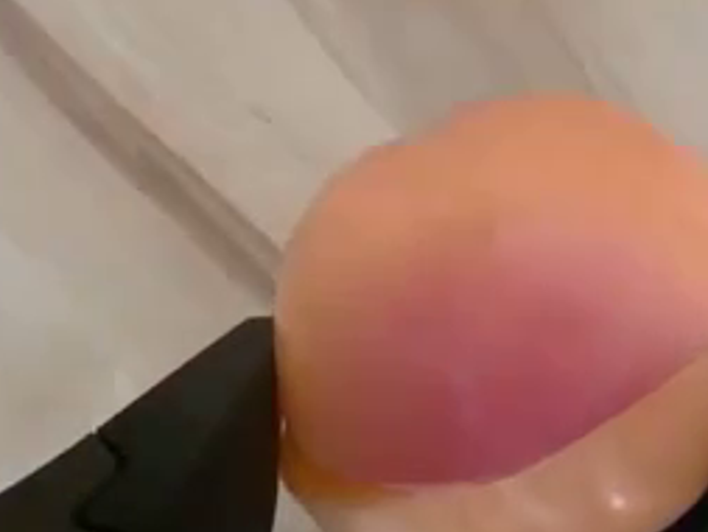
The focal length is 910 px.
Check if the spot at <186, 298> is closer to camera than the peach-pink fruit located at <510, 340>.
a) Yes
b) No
b
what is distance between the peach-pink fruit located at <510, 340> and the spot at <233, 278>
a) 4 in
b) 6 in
b
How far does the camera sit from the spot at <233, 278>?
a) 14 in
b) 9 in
b
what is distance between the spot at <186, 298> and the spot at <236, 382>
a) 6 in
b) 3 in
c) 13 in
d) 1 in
a
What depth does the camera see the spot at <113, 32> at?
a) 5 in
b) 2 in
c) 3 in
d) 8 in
d
